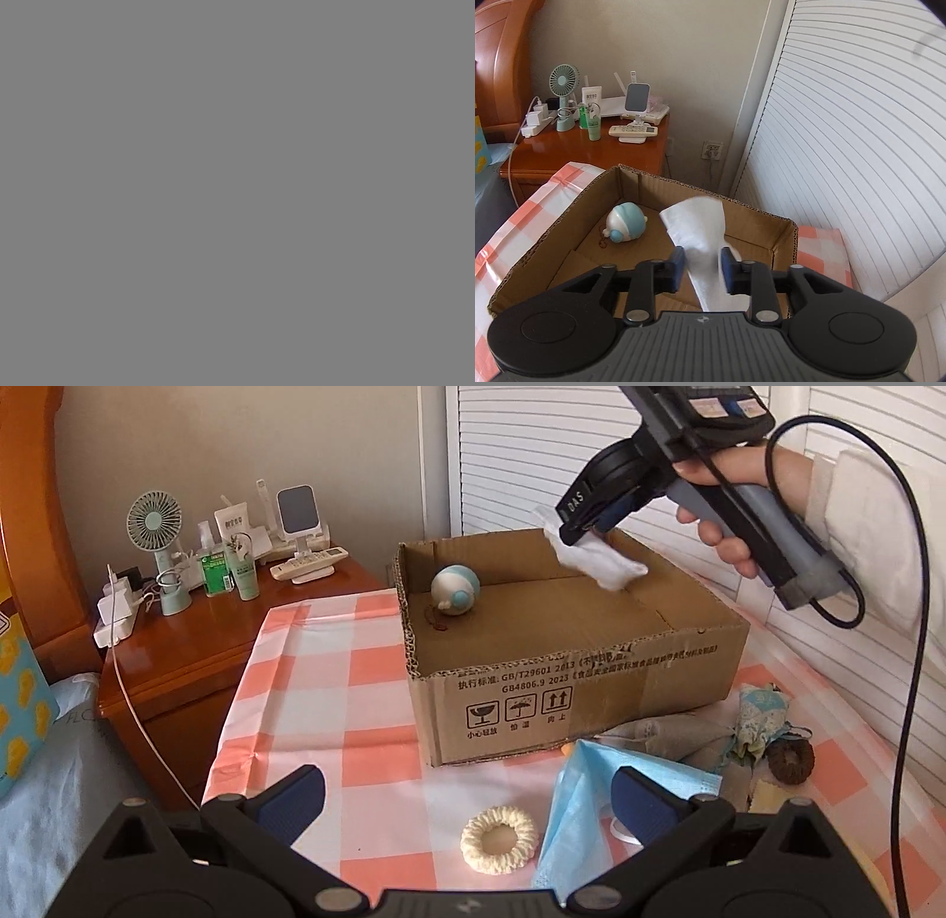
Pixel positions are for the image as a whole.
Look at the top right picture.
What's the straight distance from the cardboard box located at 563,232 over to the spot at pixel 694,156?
It's about 76.8 cm.
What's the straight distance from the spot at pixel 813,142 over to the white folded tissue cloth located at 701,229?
It's about 42.1 cm.
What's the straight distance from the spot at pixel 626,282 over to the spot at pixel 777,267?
It's about 20.9 cm.
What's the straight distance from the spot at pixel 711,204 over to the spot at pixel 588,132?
It's about 55.8 cm.
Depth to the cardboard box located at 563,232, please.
I'd say 20.4 cm.
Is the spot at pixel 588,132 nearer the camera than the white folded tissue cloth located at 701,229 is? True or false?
false
